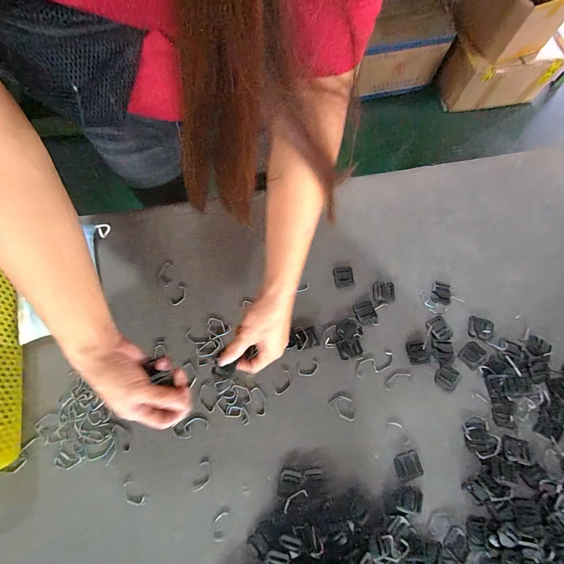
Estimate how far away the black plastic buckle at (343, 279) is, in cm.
46.1
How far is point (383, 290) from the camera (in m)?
0.453
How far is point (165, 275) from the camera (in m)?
0.455
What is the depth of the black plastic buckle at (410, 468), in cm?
38.9
